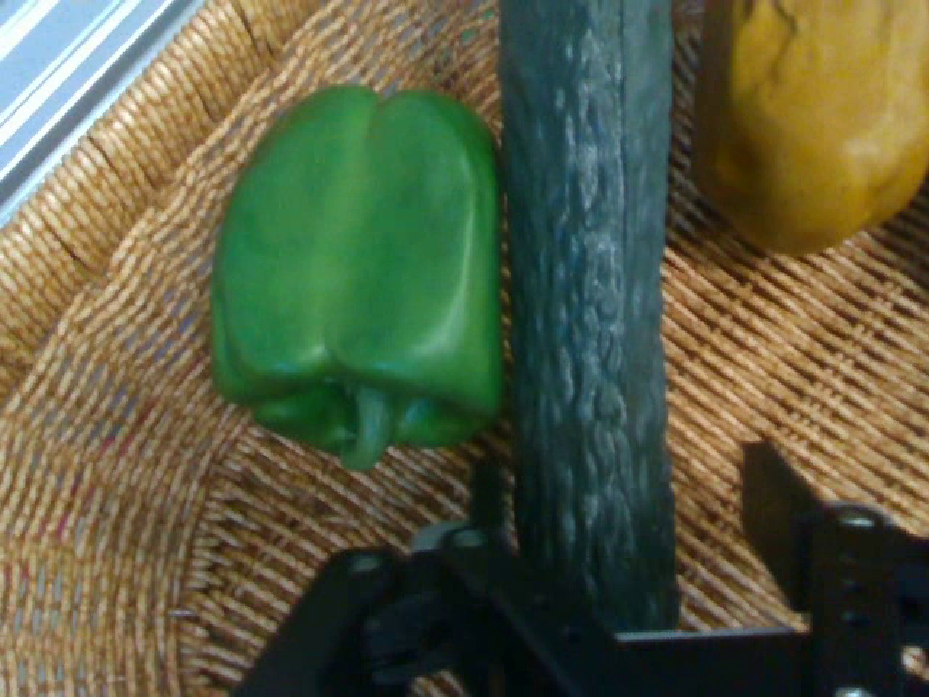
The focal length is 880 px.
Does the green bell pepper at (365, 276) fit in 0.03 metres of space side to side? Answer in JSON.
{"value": false}
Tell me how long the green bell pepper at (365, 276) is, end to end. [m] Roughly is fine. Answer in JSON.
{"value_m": 0.09}
